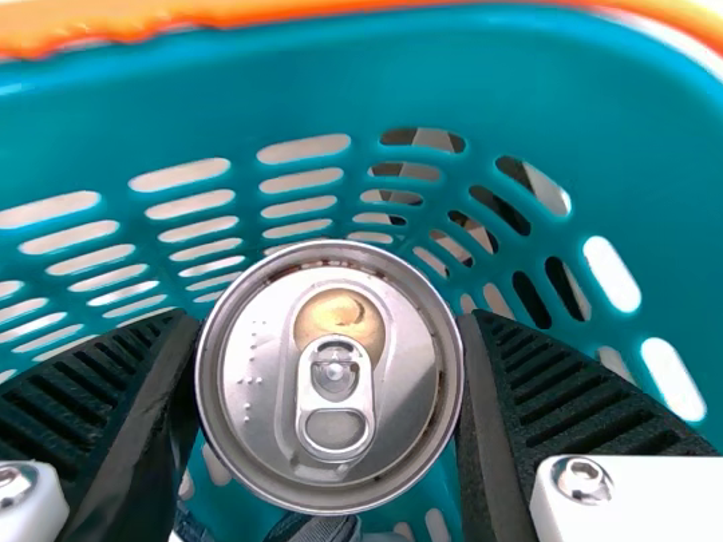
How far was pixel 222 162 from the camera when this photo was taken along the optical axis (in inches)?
5.49

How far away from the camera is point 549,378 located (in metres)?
0.096

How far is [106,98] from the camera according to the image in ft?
0.332

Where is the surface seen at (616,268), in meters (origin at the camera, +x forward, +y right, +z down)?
(0.141, 0.069, -0.001)

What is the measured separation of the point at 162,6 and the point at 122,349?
66 millimetres

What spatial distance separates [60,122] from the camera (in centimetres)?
10.3

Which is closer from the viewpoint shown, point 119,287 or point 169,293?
point 119,287

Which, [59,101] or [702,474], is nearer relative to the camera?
[702,474]

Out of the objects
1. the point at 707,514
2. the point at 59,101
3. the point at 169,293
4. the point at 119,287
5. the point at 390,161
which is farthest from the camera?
the point at 169,293

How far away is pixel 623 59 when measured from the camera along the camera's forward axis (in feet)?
0.363

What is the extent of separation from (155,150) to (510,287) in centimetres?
11.9

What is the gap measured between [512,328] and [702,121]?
5.7cm

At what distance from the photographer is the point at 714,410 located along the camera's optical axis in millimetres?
123

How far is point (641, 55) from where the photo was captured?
0.109 m

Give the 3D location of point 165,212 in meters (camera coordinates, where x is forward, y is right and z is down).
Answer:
(0.153, -0.058, -0.017)

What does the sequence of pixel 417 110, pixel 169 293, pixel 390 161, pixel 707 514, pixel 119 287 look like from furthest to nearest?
pixel 169 293, pixel 119 287, pixel 390 161, pixel 417 110, pixel 707 514

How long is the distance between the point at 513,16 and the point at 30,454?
0.119 m

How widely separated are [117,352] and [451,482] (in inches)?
8.12

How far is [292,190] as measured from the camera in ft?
0.546

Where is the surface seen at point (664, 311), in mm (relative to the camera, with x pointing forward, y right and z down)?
(128, 75, 10)

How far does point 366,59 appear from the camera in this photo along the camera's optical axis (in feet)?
0.373

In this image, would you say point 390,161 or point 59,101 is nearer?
point 59,101

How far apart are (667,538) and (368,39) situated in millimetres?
99
